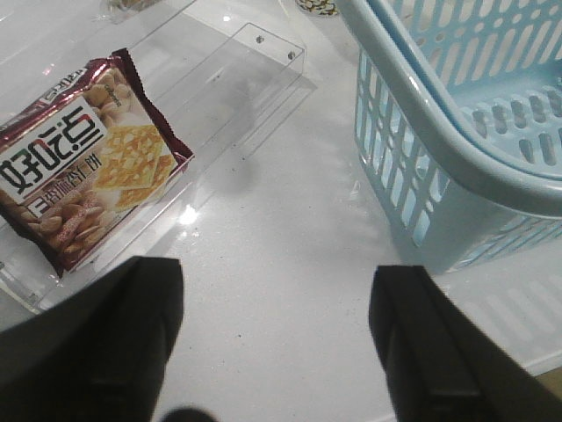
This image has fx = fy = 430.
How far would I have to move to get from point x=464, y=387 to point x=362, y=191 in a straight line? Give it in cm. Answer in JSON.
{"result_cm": 33.3}
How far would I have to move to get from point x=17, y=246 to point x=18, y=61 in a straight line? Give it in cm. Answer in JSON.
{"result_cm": 24.4}
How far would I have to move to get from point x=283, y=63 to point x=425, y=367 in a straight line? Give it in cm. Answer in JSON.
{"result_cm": 45.0}
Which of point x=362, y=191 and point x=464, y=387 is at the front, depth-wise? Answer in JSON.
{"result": "point x=464, y=387"}
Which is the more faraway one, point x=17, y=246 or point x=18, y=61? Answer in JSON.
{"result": "point x=18, y=61"}
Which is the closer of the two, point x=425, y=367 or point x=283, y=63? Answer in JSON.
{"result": "point x=425, y=367"}
